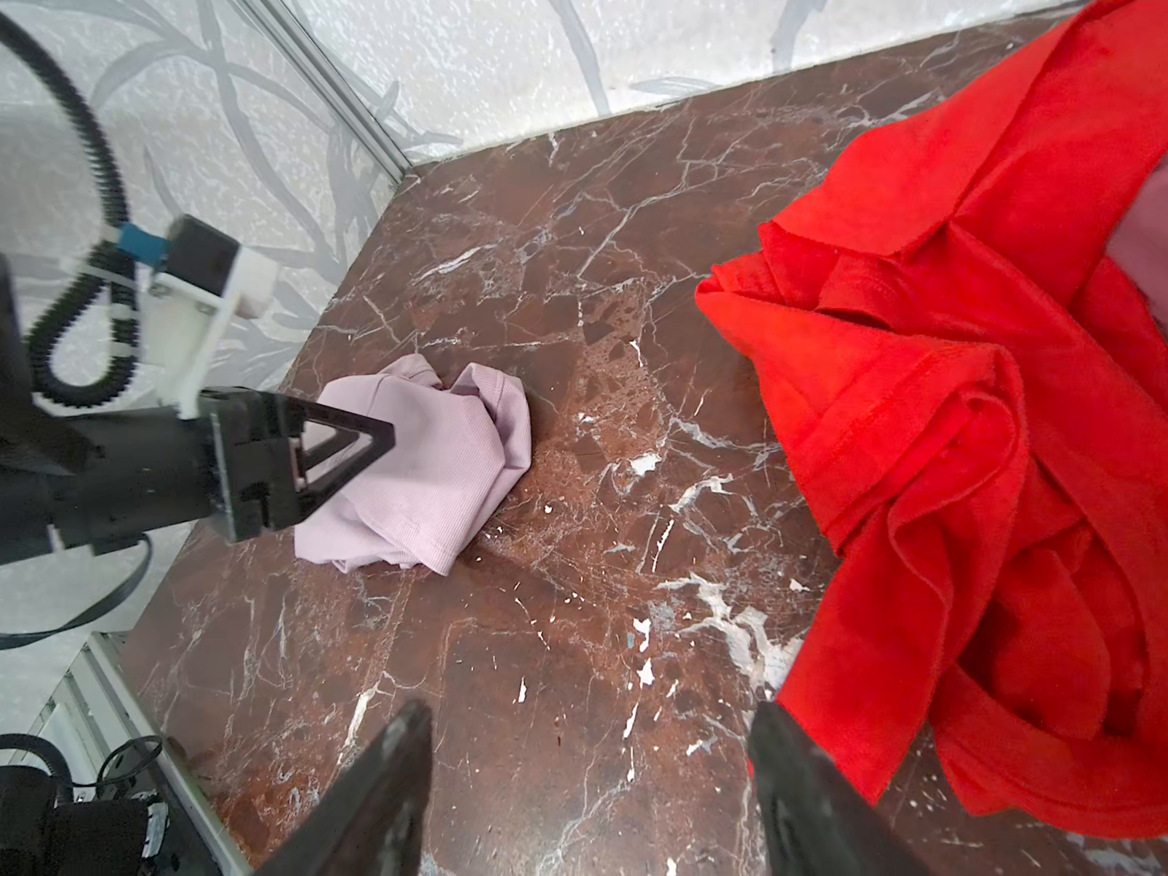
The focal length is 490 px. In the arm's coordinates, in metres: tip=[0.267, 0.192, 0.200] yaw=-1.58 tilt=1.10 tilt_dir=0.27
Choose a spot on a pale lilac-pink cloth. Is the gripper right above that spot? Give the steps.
Pale lilac-pink cloth: at (405, 515)
Spot straight below the gripper: (765, 749)
Offset right in the picture ≈ -0.217 m
Offset up in the picture ≈ 0.141 m
Picture right, in the arm's axes = (cos(yaw), sin(yaw)) = (cos(-1.58), sin(-1.58)) = (-0.009, -1.000)
Picture up, in the arm's axes = (-sin(yaw), cos(yaw)) = (1.000, -0.009)
Move = offset right × picture right + offset up × picture up = -0.217 × (-0.009, -1.000) + 0.141 × (1.000, -0.009) = (0.143, 0.216) m
Target = tip + move = (0.267, 0.192) + (0.143, 0.216) = (0.410, 0.408) m
Distance to move = √(0.143² + 0.216²) = 0.259 m
Lined up (within 0.02 m)? 0.259 ≥ 0.02, so no
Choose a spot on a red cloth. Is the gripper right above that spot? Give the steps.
Red cloth: at (1081, 479)
Spot straight below the gripper: (765, 749)
Offset right in the picture ≈ 0.144 m
Offset up in the picture ≈ 0.081 m
Picture right, in the arm's axes = (cos(yaw), sin(yaw)) = (cos(-1.58), sin(-1.58)) = (-0.009, -1.000)
Picture up, in the arm's axes = (-sin(yaw), cos(yaw)) = (1.000, -0.009)
Move = offset right × picture right + offset up × picture up = 0.144 × (-0.009, -1.000) + 0.081 × (1.000, -0.009) = (0.080, -0.145) m
Target = tip + move = (0.267, 0.192) + (0.080, -0.145) = (0.347, 0.047) m
Distance to move = √(0.080² + (-0.145)²) = 0.166 m
Lined up (within 0.02 m)? 0.166 ≥ 0.02, so no
